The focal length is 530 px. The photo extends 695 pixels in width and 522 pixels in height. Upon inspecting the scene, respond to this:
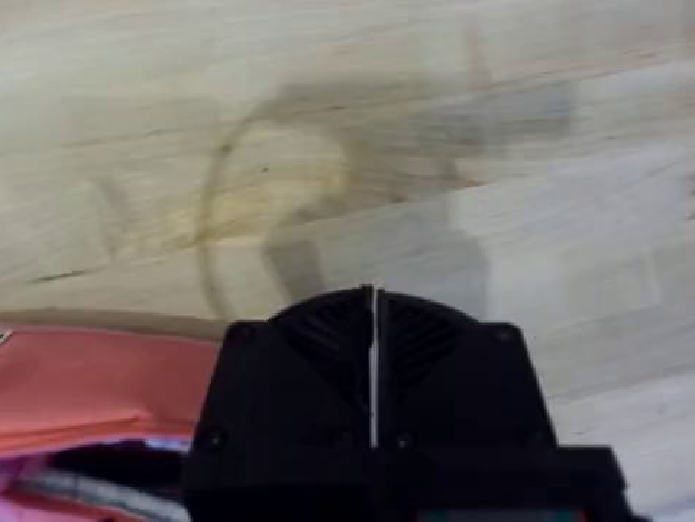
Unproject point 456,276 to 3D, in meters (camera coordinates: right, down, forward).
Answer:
(0.063, 0.009, 0.302)

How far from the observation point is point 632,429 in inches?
12.66

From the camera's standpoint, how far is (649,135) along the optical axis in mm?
299

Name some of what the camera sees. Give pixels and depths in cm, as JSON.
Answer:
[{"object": "bag", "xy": [44, 384], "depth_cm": 22.8}]

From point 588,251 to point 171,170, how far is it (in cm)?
24.0

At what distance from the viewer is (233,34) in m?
0.28

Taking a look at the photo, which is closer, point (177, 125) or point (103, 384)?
point (103, 384)

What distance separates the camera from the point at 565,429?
0.32 metres

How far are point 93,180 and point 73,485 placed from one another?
0.489 feet

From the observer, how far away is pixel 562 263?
1.002 ft

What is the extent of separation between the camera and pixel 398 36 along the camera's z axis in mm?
284

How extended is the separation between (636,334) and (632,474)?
0.09 meters

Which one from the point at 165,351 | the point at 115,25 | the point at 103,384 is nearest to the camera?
the point at 103,384

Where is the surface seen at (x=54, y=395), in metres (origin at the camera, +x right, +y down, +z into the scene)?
(-0.120, 0.055, 0.223)

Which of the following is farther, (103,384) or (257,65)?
(257,65)

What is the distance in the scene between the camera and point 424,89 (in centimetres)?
28.9

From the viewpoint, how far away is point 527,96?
29.2cm

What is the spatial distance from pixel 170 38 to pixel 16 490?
223 mm
